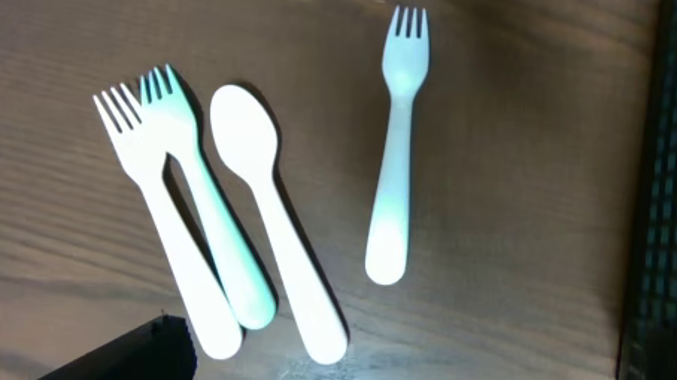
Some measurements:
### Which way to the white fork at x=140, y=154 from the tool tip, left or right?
left

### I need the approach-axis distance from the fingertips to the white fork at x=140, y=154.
173 mm

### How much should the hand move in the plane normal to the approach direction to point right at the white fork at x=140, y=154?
left by 149 mm, down by 36 mm

